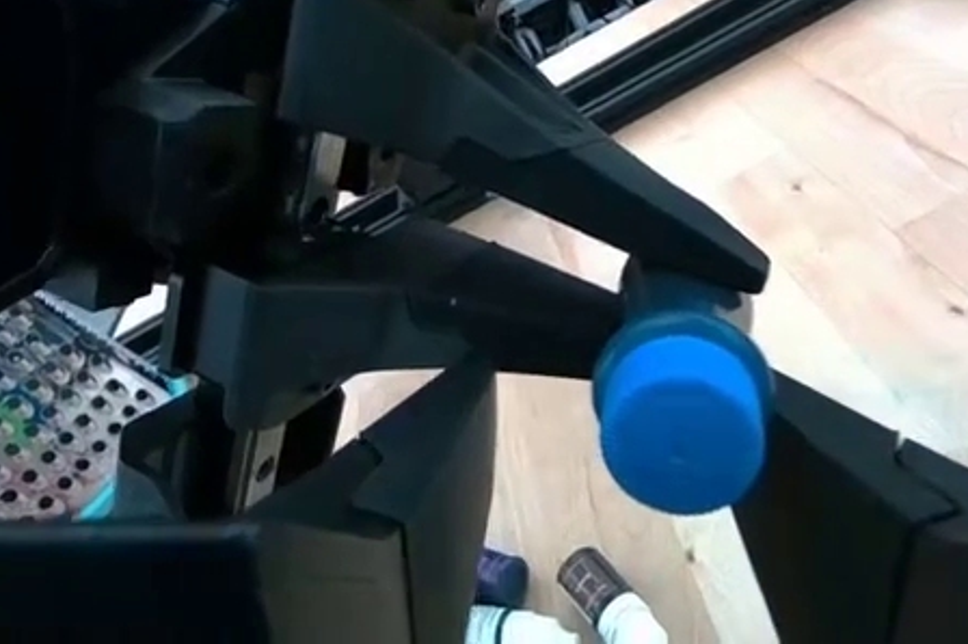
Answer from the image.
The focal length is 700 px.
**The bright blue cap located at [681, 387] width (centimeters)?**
1.6

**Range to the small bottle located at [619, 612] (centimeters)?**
22.4

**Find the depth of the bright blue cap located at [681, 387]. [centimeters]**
6.8

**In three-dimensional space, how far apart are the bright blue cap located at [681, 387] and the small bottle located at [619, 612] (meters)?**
0.187

